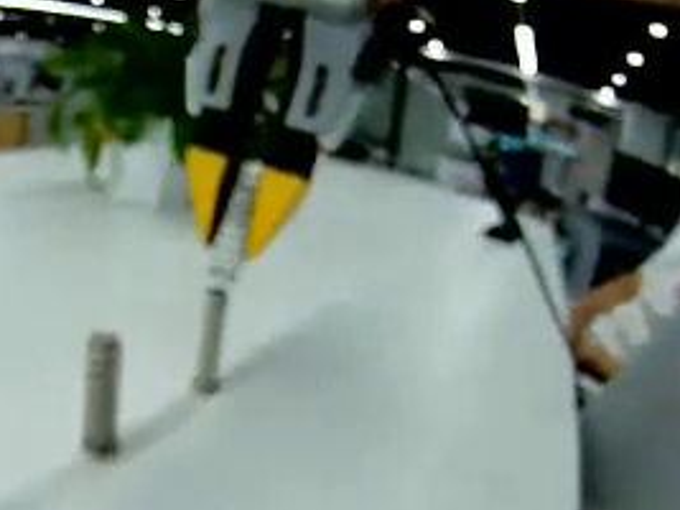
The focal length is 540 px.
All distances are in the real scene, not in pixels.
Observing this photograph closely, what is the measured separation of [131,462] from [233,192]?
5.45 inches

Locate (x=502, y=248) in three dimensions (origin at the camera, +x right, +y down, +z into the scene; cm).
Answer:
(30.1, -2.1, 96.5)

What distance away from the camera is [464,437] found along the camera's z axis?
304 millimetres

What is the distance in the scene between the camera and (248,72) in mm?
255

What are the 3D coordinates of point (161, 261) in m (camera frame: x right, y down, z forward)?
(-0.166, 0.004, 0.488)

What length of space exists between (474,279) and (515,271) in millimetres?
157

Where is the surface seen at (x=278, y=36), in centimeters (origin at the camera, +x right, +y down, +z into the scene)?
(-2.4, -11.1, 25.9)

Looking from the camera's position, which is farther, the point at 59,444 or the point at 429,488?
the point at 429,488

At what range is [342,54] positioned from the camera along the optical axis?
242 mm

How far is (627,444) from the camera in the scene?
29.8cm

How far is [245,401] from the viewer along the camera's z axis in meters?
0.283

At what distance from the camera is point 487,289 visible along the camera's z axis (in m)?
0.646

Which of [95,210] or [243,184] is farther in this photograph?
[95,210]

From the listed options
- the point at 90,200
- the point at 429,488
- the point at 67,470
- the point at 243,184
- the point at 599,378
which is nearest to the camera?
the point at 67,470

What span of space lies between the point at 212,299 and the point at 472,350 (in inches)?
9.92

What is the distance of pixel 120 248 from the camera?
49.8 cm

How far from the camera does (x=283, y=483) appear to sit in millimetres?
225

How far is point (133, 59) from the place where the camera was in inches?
24.77

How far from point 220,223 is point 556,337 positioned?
410 millimetres

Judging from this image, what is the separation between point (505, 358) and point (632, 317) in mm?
781

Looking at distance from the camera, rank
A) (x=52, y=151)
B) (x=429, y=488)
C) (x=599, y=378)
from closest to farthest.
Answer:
1. (x=429, y=488)
2. (x=599, y=378)
3. (x=52, y=151)

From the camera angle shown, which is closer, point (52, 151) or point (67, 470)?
point (67, 470)

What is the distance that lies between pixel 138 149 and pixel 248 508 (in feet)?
1.960
